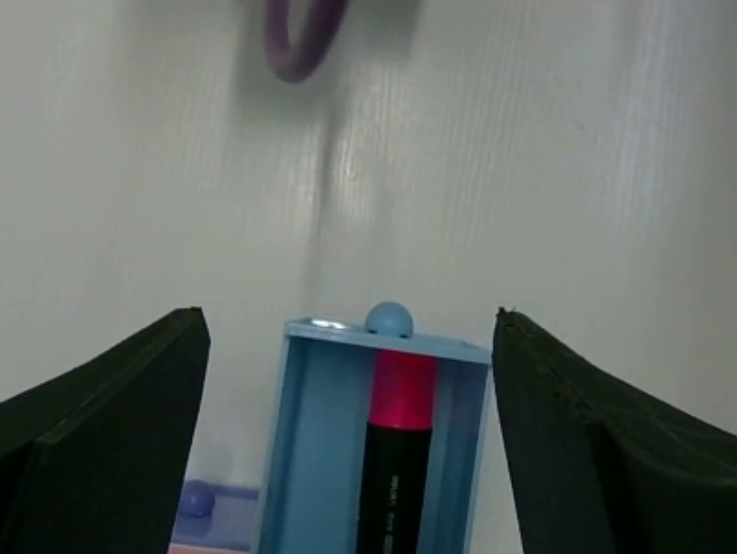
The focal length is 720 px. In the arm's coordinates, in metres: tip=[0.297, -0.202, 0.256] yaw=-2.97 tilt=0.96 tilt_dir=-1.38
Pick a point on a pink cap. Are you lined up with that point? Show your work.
Pink cap: at (402, 376)
Going straight down, the gripper lands at: (370, 318)
Error right in the picture ≈ 0.012 m
Error up in the picture ≈ -0.024 m
Picture right, in the arm's axes = (cos(yaw), sin(yaw)) = (cos(-2.97), sin(-2.97)) = (-0.985, -0.171)
Picture up, in the arm's axes = (-sin(yaw), cos(yaw)) = (0.171, -0.985)
Move = error right × picture right + error up × picture up = 0.012 × (-0.985, -0.171) + (-0.024) × (0.171, -0.985) = (-0.016, 0.022) m
Goal = tip + move = (0.297, -0.202) + (-0.016, 0.022) = (0.281, -0.180) m
Distance to move = √((-0.016)² + 0.022²) = 0.027 m
Lined up (within 0.02 m)? 0.027 ≥ 0.02, so no
